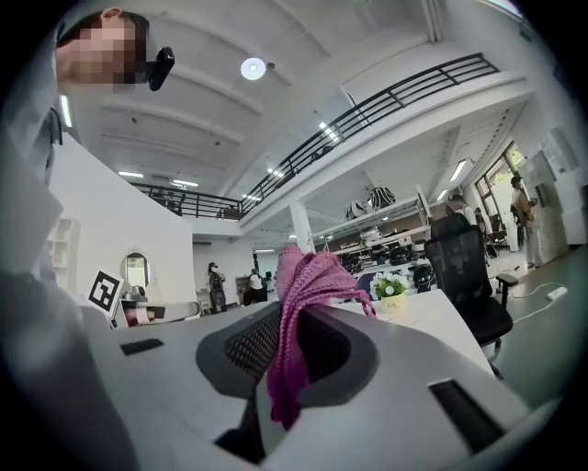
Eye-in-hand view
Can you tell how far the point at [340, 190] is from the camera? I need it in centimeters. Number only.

318.0

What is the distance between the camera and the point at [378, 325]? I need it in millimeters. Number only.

61

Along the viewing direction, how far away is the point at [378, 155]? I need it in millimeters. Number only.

1711

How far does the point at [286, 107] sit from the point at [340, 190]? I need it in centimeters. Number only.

314.9

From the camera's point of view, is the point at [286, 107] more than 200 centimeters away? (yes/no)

yes

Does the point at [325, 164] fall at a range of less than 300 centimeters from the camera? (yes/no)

yes

